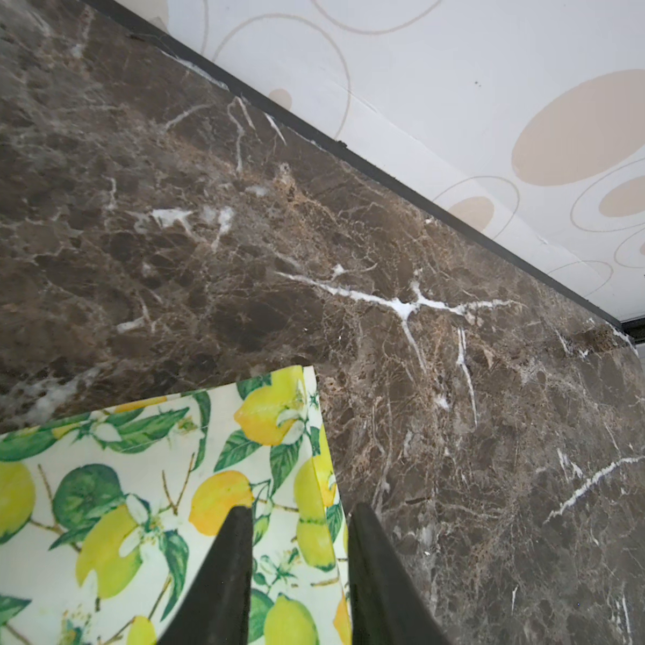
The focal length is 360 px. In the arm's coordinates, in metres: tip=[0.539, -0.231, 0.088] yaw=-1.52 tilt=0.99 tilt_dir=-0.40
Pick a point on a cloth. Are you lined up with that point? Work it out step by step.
Cloth: at (40, 536)
Where the gripper would land if it went straight down: (209, 515)
Gap right in the image ~ -0.054 m
Gap up in the image ~ -0.003 m
Image right, in the arm's axes = (cos(yaw), sin(yaw)) = (cos(-1.52), sin(-1.52)) = (0.051, -0.999)
Image up, in the arm's axes = (-sin(yaw), cos(yaw)) = (0.999, 0.051)
Move = gap right * image right + gap up * image up = -0.054 * (0.051, -0.999) + (-0.003) * (0.999, 0.051) = (-0.006, 0.054) m
Target = tip + move = (0.539, -0.231) + (-0.006, 0.054) = (0.533, -0.177) m
Distance to move = sqrt((-0.006)**2 + 0.054**2) = 0.054 m
Lined up (within 0.02 m)? 0.054 >= 0.02, so no
